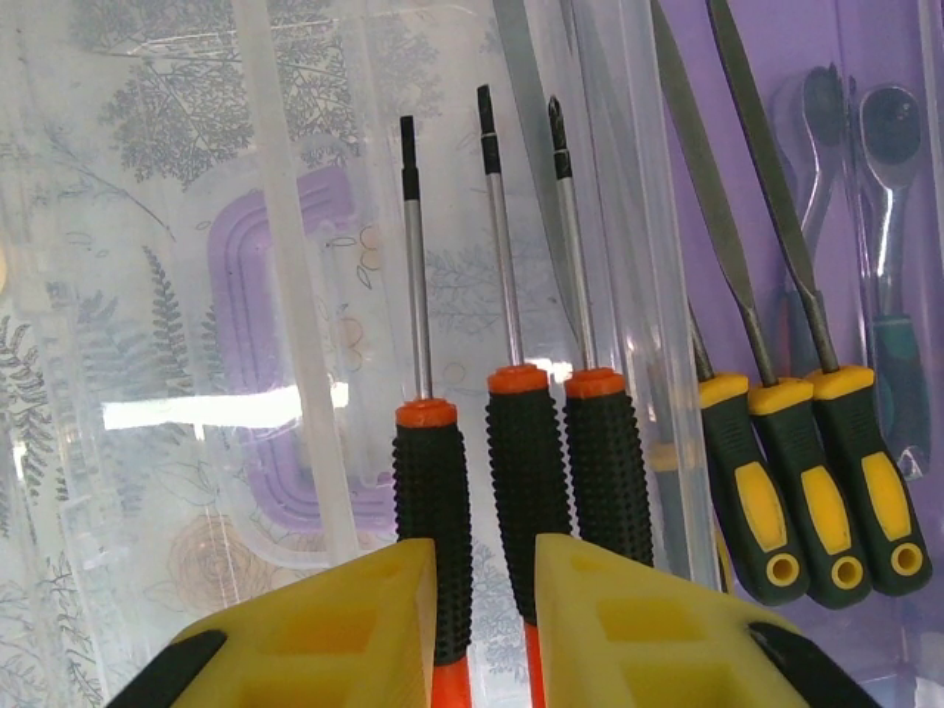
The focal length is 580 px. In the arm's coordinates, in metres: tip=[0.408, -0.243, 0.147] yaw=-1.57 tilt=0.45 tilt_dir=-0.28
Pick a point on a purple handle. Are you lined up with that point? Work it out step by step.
Purple handle: pixel (266, 339)
Going straight down, the gripper lands at: (440, 440)
Offset right in the picture ≈ -0.063 m
Offset up in the picture ≈ 0.039 m
Picture right, in the arm's axes = (cos(yaw), sin(yaw)) = (cos(-1.57), sin(-1.57)) = (0.001, -1.000)
Picture up, in the arm's axes = (-sin(yaw), cos(yaw)) = (1.000, 0.001)
Move = offset right * picture right + offset up * picture up = -0.063 * (0.001, -1.000) + 0.039 * (1.000, 0.001) = (0.039, 0.063) m
Target = tip + move = (0.408, -0.243) + (0.039, 0.063) = (0.447, -0.180) m
Distance to move = sqrt(0.039^2 + 0.063^2) = 0.074 m
Lined up (within 0.02 m)? 0.074 >= 0.02, so no
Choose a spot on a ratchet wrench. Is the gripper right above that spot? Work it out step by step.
Ratchet wrench: pixel (885, 162)
Going straight down, the gripper lands at: (440, 440)
Offset right in the picture ≈ 0.169 m
Offset up in the picture ≈ 0.103 m
Picture right, in the arm's axes = (cos(yaw), sin(yaw)) = (cos(-1.57), sin(-1.57)) = (0.001, -1.000)
Picture up, in the arm's axes = (-sin(yaw), cos(yaw)) = (1.000, 0.001)
Move = offset right * picture right + offset up * picture up = 0.169 * (0.001, -1.000) + 0.103 * (1.000, 0.001) = (0.103, -0.169) m
Target = tip + move = (0.408, -0.243) + (0.103, -0.169) = (0.511, -0.412) m
Distance to move = sqrt(0.103^2 + (-0.169)^2) = 0.198 m
Lined up (within 0.02 m)? 0.198 >= 0.02, so no
